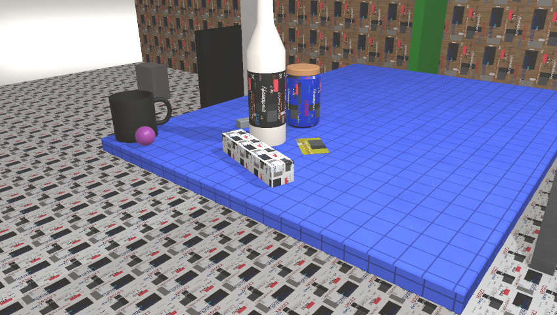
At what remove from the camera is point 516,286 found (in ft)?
5.17

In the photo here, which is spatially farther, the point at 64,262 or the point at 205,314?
the point at 64,262

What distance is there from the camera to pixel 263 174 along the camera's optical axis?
0.71 metres

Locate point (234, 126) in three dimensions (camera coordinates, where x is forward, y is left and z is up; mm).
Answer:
(984, 101, 72)

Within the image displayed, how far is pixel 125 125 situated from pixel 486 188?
689 millimetres

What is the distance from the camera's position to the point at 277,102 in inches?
32.91

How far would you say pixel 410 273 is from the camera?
1.643 ft

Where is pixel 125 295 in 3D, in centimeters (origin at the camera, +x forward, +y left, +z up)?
(154.6, 55.5, -50.2)

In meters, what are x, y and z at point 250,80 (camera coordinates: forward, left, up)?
(0.827, 0.054, 0.150)

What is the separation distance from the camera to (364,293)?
1546 mm

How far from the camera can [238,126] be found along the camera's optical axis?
38.21 inches

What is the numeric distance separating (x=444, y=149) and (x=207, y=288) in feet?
3.51

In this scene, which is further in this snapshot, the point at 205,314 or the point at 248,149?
the point at 205,314

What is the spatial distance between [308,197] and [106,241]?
1.47 meters

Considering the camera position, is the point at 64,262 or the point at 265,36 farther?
the point at 64,262

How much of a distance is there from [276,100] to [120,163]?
2.06 meters

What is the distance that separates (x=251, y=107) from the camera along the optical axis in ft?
2.79

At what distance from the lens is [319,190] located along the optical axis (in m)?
0.69

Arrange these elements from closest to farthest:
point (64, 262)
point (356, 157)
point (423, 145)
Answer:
point (356, 157) → point (423, 145) → point (64, 262)

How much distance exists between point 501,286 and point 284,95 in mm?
1244

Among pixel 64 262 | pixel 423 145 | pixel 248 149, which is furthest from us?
pixel 64 262

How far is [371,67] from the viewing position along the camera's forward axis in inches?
62.57

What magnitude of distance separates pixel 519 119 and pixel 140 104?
34.20 inches
